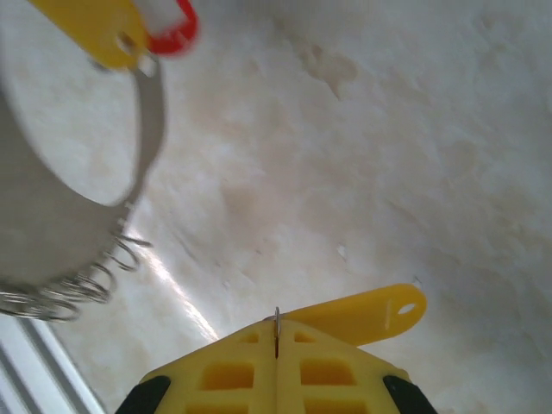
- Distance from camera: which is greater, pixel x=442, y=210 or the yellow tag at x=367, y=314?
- Pixel x=442, y=210, it's more distant.
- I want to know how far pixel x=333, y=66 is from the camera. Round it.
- Its depth is about 24 centimetres.
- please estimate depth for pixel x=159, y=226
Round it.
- Looks like 24 centimetres.
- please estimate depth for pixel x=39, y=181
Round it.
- Depth: 26 centimetres.
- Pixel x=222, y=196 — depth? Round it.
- Estimated at 24 centimetres.
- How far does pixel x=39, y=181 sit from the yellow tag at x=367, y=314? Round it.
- They're about 27 centimetres apart.
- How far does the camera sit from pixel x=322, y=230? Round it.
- 23 centimetres from the camera.
